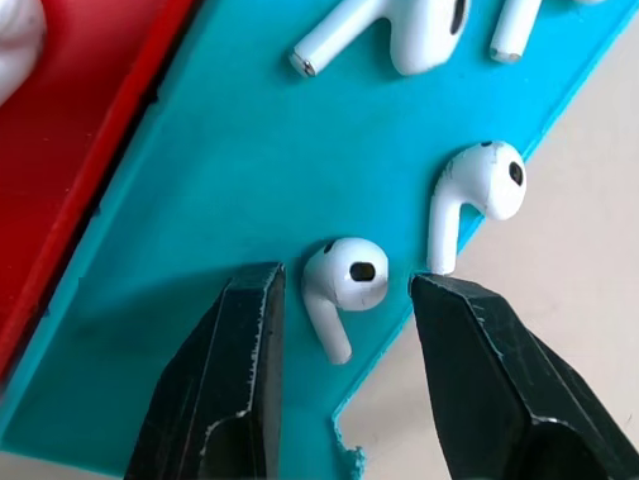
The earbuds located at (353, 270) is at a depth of 99 millimetres.
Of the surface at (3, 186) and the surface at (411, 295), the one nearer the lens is the surface at (3, 186).
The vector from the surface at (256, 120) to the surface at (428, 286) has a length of 47 millimetres.
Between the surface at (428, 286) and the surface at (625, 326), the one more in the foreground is the surface at (428, 286).
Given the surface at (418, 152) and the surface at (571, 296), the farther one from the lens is the surface at (571, 296).
